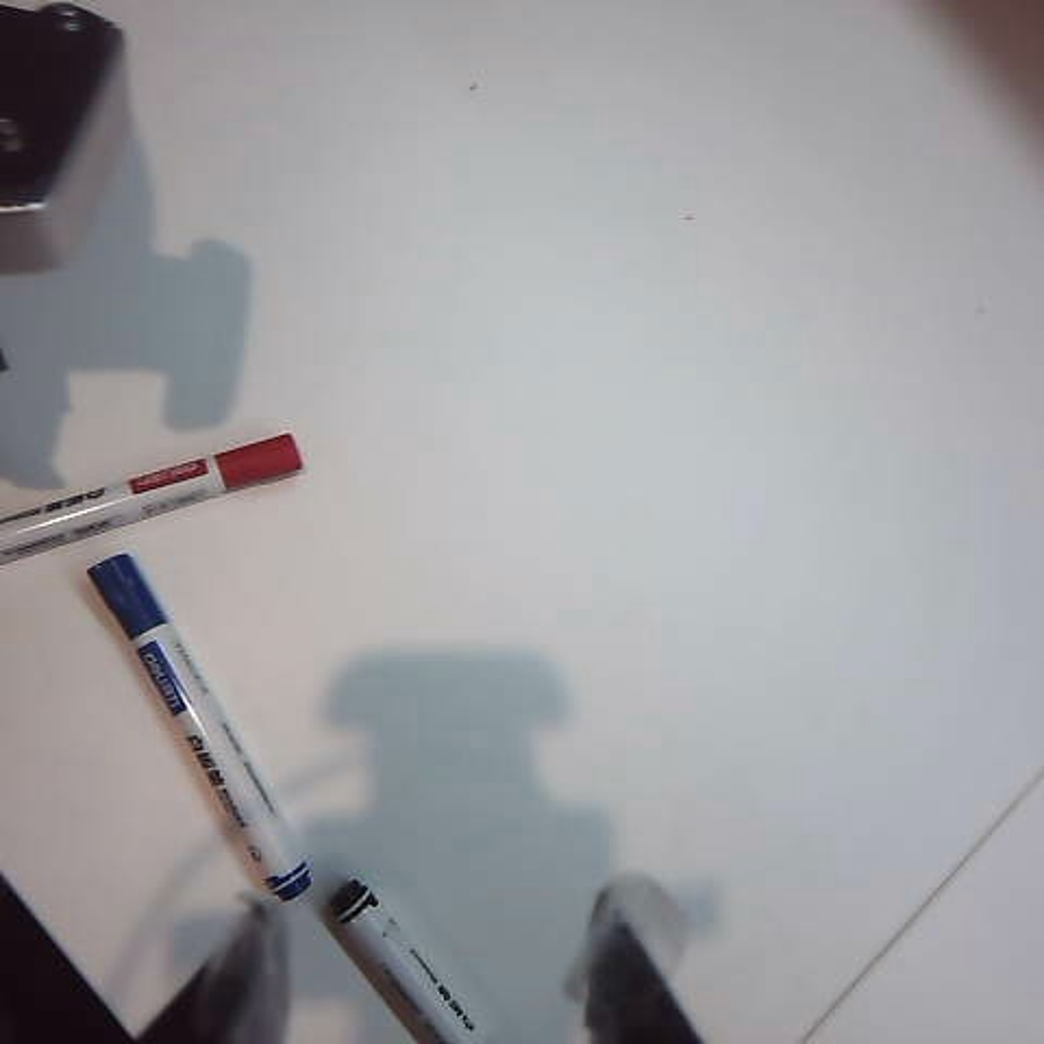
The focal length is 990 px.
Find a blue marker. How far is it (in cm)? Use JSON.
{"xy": [244, 799], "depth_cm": 36.6}
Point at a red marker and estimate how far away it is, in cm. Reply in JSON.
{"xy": [66, 520], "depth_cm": 37.1}
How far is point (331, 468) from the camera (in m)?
0.412
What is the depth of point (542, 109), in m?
0.468
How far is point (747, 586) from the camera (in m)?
0.448
